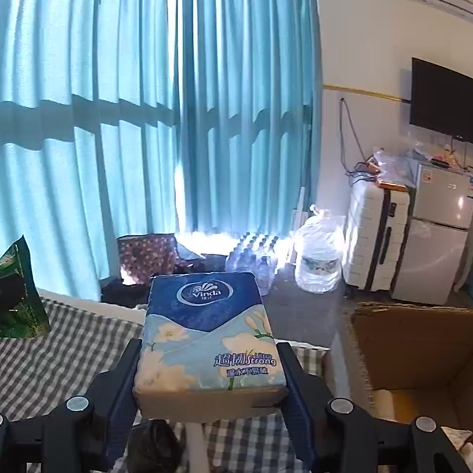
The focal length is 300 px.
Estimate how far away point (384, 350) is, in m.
0.290
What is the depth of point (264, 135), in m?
1.803
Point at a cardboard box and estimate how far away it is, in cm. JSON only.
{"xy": [451, 365], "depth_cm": 28.9}
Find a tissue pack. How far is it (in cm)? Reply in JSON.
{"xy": [209, 363], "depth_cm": 9.9}
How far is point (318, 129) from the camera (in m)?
1.619
